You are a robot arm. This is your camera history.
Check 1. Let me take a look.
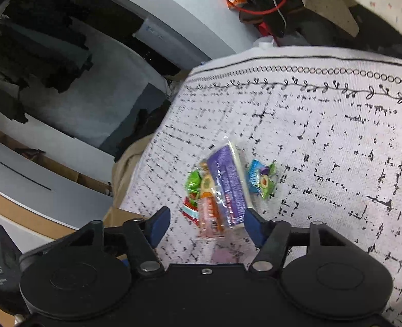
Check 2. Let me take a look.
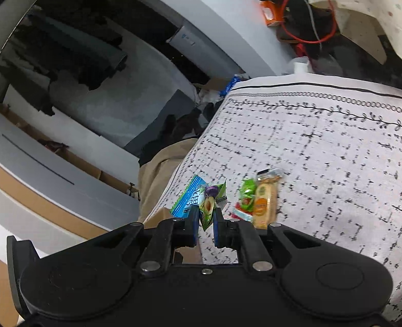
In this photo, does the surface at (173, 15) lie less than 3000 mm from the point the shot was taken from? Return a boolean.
True

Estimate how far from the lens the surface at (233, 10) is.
Its depth is about 684 mm.

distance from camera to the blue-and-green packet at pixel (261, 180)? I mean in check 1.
224 mm from the camera.

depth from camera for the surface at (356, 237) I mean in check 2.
Maybe 174 mm.

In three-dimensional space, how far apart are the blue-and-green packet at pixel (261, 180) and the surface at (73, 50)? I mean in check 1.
That's roughly 1391 mm.

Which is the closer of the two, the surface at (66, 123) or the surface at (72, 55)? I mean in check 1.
The surface at (72, 55) is in front.

